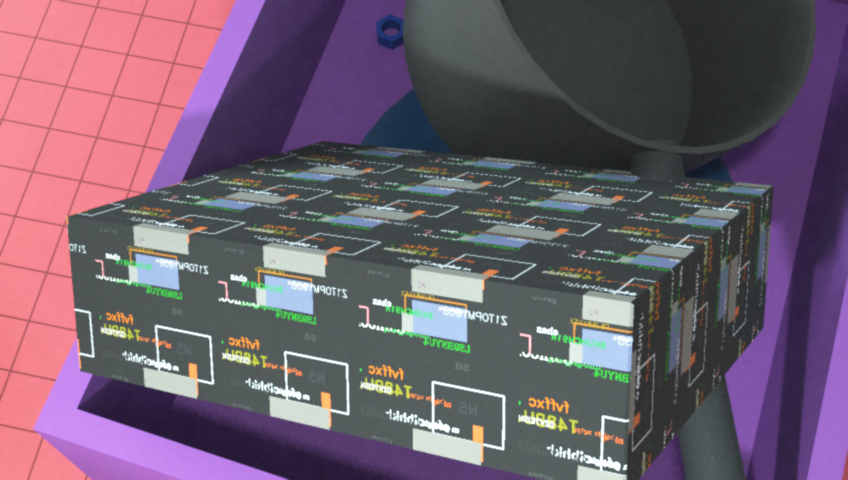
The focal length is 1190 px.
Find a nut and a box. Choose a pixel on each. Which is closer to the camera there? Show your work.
Nut: at (390, 24), depth ≈ 66.9 cm
Box: at (433, 300), depth ≈ 36.6 cm
Depths: 36.6 < 66.9
Answer: box
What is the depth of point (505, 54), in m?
0.488
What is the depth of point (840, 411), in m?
0.461
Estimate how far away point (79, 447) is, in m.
0.463
